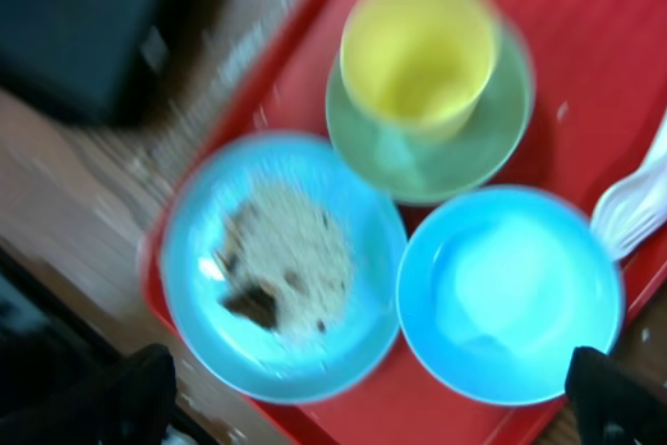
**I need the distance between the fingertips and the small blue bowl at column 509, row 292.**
19.7 cm

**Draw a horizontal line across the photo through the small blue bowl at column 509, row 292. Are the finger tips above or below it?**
below

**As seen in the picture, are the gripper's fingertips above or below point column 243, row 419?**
above

